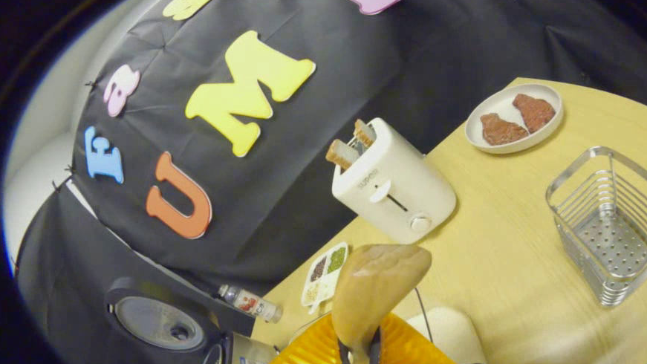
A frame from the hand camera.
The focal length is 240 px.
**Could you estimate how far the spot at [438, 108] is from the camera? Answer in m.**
0.554

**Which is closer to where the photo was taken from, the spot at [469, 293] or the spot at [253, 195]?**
spot at [469, 293]

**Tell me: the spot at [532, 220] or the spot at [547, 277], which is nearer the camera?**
spot at [547, 277]

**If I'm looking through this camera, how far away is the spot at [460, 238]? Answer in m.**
0.281

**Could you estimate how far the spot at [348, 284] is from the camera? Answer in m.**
0.085

